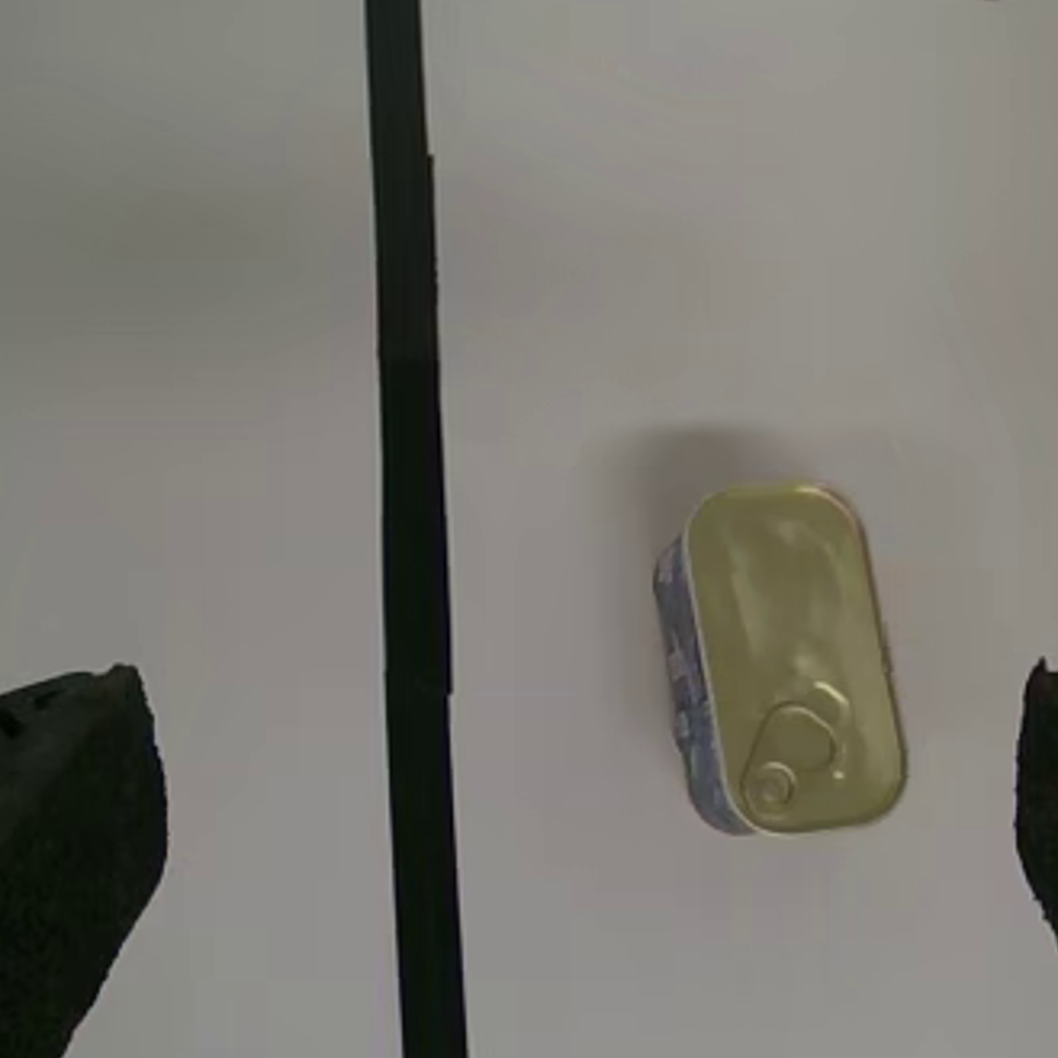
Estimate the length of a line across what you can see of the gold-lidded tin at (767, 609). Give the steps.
Physical size ~ 9.9 cm
Opposite edges: (747, 485), (805, 831)
Apparent size = sqrt((805 - 747)**2 + (831 - 485)**2) = 351 px
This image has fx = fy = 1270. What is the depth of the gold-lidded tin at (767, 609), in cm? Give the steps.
Depth = focal length * physical size / apparent size = 1270 * 9.9 / 351 = 35.8 cm
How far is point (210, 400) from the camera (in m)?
0.376
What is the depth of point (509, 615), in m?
0.386
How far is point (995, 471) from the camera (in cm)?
44.4
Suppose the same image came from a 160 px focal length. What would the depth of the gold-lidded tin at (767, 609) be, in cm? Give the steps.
Depth = focal length * physical size / apparent size = 160 * 9.9 / 351 = 4.5 cm
